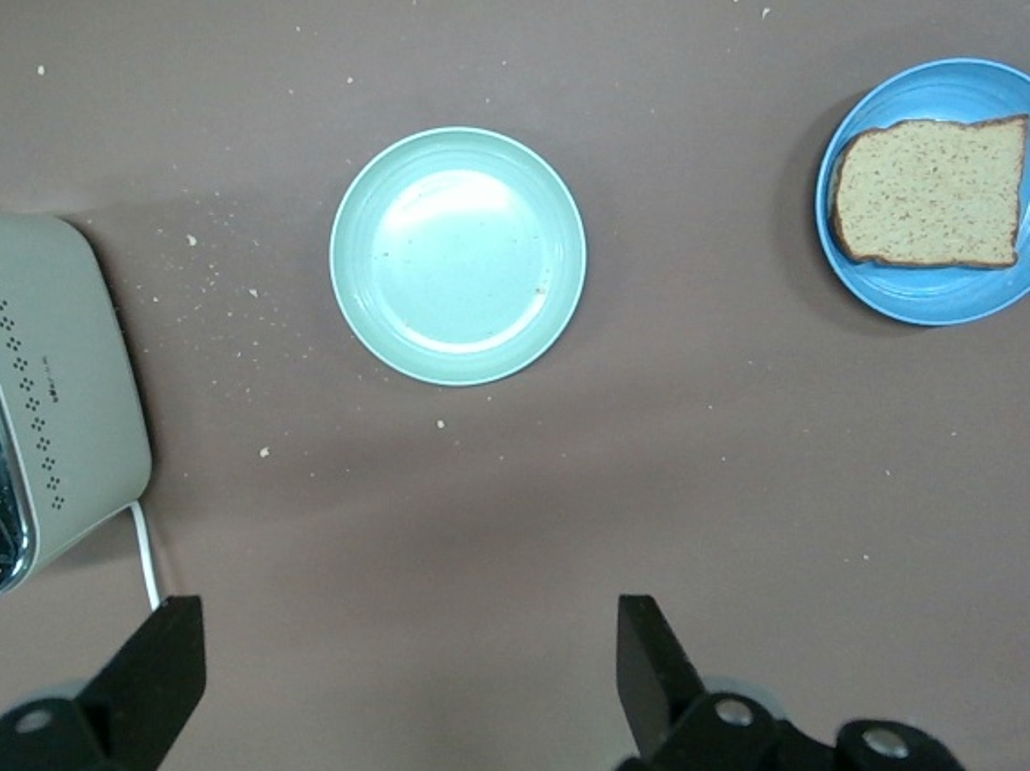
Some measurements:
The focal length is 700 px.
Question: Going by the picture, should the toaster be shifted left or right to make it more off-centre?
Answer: Left

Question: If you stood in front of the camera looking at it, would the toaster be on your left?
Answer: No

